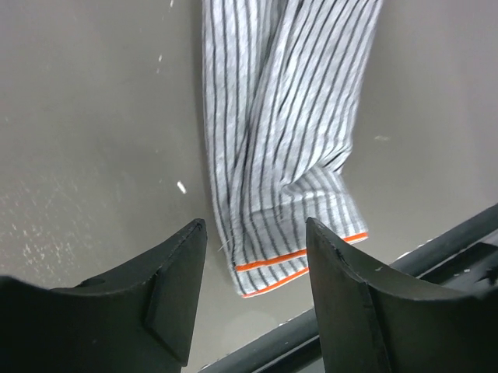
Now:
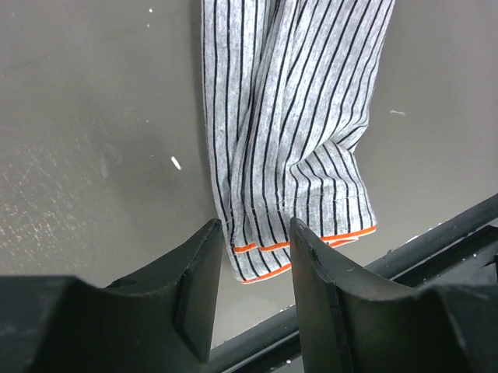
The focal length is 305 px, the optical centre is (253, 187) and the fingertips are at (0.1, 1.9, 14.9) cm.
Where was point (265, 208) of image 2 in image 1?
[264, 222]
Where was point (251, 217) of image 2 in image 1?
[251, 231]
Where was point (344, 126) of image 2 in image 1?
[329, 152]
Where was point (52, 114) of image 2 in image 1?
[75, 147]
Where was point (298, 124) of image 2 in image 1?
[288, 152]
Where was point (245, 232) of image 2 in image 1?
[245, 250]
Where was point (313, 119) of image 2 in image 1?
[302, 147]
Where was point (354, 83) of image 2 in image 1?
[336, 116]
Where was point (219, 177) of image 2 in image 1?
[219, 199]
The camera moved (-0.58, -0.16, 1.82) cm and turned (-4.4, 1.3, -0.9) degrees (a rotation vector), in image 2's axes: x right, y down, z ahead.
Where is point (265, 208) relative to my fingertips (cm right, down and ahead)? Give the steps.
Match in image 1: (264, 222)
Lens distortion: too large to triangulate
Depth ≈ 15.0 cm
Right of the camera = (x - centre x) · depth / focal length = (265 - 253) · 15.0 / 305 = 0.6 cm
Down from the camera = (y - centre y) · depth / focal length = (208 - 187) · 15.0 / 305 = 1.0 cm
From the fingertips = (right, down, depth) - fingertips = (0.6, 1.0, 15.0) - (0.1, 1.9, 14.9) = (0.5, -0.9, 0.1) cm
Between the fingers? maybe
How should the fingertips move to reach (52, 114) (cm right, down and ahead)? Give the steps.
Match in image 1: (75, 147)
Lens distortion: small
Without the rotation = (75, 147) rotated by (4.4, -1.3, 0.9) degrees = (64, 119)
Shift in x = 64 - 52 = 12 px
Pixels from centre = 64 - 253 = -189 px
Depth = (focal length · move right - pixels from centre · move ahead) / shift = (305 · (-0.58) - (-189) · 1.82) / 12 = (-176.9 - (-343.98)) / 12 = 167.08 / 12 = 13.9 cm
Right of the camera ≈ -9.3 cm
Down from the camera ≈ -3.4 cm
From the fingertips = (right, down, depth) - fingertips = (-9.3, -3.4, 13.9) - (0.1, 1.9, 14.9) = (-9.4, -5.3, -1.0) cm
Between the fingers? no
